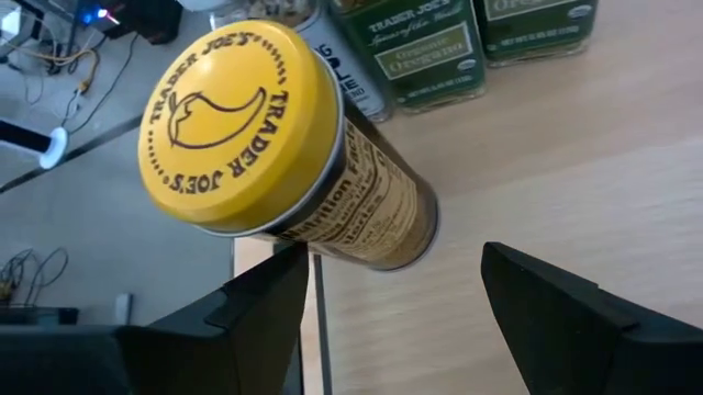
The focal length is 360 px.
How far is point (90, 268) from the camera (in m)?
1.838
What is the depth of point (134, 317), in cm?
159.0
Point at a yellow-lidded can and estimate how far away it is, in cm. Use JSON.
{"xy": [275, 154], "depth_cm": 6.9}
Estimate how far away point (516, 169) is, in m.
0.148
